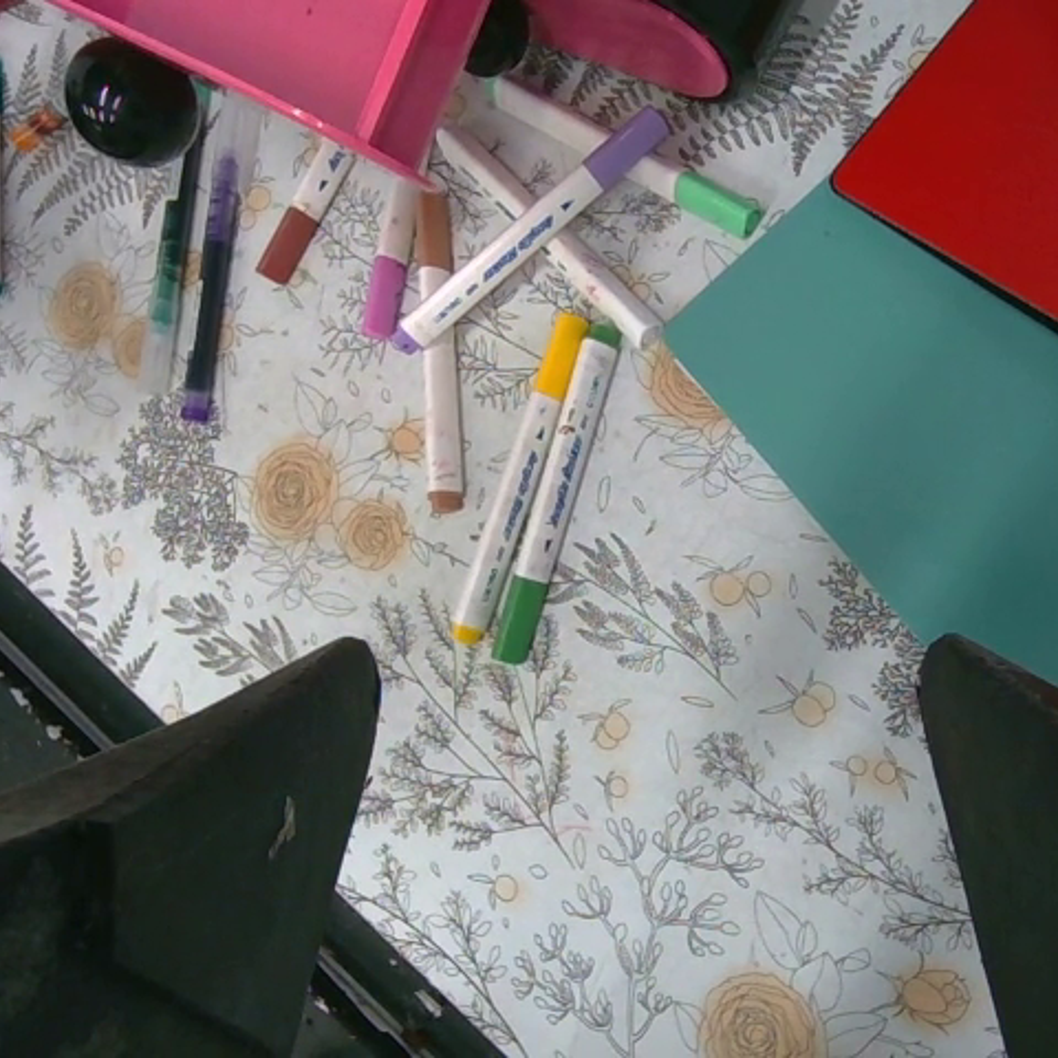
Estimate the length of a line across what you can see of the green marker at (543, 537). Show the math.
Real size ≈ 12.4 cm
Endpoints: (506, 663), (608, 325)
Size in pixels = √((608 − 506)² + (663 − 325)²) = 353 px
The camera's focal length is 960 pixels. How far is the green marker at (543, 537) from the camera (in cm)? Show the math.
Distance from the camera = focal length × real size ÷ size in pixels = 960 × 12.4 ÷ 353 = 33.7 cm
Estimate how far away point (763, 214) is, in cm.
33.0
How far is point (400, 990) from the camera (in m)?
0.352
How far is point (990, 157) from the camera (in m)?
0.297
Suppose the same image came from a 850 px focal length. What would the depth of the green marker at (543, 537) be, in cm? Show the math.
Distance from the camera = focal length × real size ÷ size in pixels = 850 × 12.4 ÷ 353 = 29.9 cm
